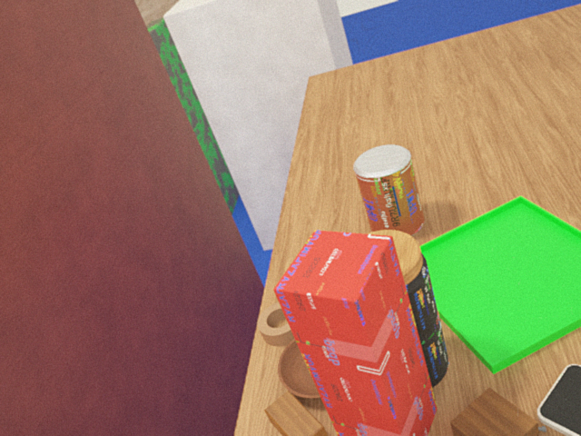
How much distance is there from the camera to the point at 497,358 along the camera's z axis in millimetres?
526

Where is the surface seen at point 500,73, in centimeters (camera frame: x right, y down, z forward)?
(40.1, -27.7, 103.3)

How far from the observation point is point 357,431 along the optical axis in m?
0.460

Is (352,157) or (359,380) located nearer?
(359,380)

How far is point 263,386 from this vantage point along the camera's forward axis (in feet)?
1.941

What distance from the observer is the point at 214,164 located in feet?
8.016

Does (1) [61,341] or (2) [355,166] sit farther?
(1) [61,341]

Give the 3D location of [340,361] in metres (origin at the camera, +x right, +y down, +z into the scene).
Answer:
(0.038, 0.107, 0.404)

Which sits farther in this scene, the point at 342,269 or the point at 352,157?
the point at 352,157

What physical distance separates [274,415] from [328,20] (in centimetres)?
153.4

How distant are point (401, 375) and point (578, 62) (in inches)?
31.68

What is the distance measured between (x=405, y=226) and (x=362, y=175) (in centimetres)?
9.2

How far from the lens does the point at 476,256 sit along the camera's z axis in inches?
25.52

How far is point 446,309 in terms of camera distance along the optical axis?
596mm

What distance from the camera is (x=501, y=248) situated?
2.120 feet

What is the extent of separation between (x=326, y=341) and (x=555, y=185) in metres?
0.472

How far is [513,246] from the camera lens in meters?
0.643
